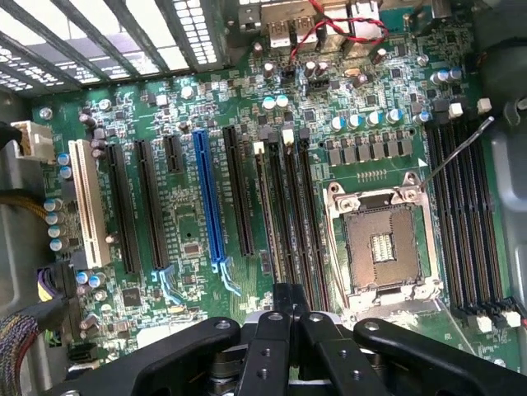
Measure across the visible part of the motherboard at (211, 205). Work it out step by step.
Physical size ≈ 31.8 cm
Opposite edges: (48, 216), (495, 186)
Size in pixels = sqrt((495 - 48)^2 + (216 - 186)^2) = 448 px
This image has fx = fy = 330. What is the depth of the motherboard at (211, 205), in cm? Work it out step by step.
Depth = focal length * physical size / size in pixels = 330 * 31.8 / 448 = 23.4 cm
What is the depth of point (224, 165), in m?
0.230
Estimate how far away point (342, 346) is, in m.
0.088
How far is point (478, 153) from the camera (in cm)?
22.9
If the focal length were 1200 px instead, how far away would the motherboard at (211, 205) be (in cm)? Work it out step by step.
Depth = focal length * physical size / size in pixels = 1200 * 31.8 / 448 = 85.2 cm
